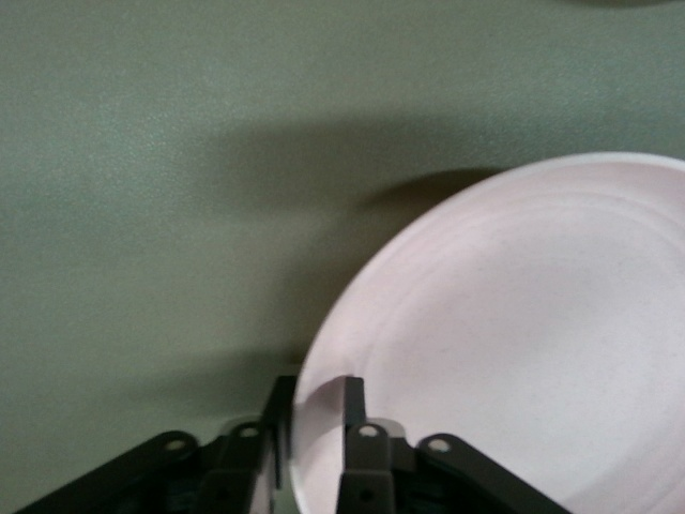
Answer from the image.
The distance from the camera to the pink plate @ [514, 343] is 6 in.
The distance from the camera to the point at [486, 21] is 6 in.
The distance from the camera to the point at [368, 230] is 6 in.
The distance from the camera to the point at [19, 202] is 5 in.
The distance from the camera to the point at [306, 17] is 5 in.
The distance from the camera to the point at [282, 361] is 6 in.
